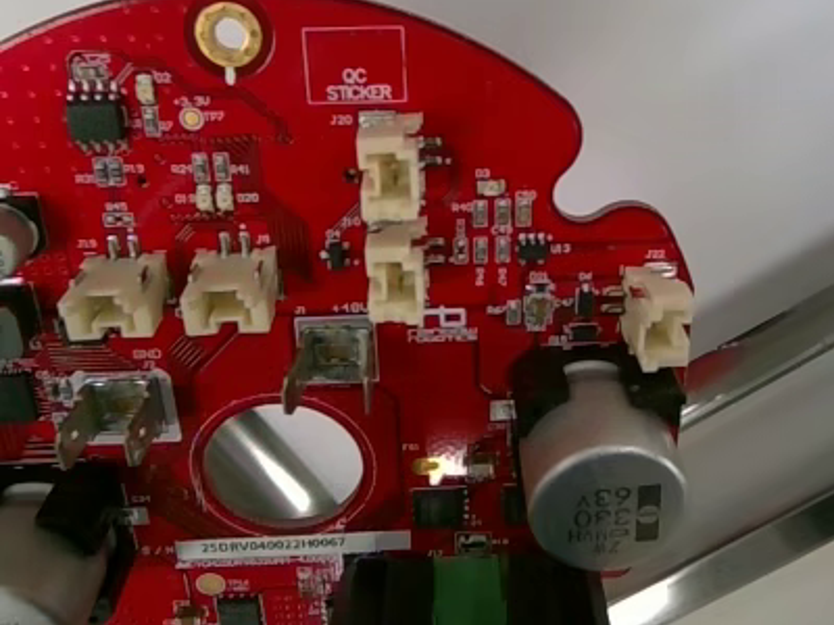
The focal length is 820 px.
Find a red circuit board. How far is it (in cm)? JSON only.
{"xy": [495, 155], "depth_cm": 8.9}
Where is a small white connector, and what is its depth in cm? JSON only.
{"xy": [655, 315], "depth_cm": 9.1}
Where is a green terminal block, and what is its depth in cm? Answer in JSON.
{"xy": [470, 613], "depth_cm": 9.7}
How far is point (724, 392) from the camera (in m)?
0.15
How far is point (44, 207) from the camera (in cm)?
8.8
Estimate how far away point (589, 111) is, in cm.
14.0
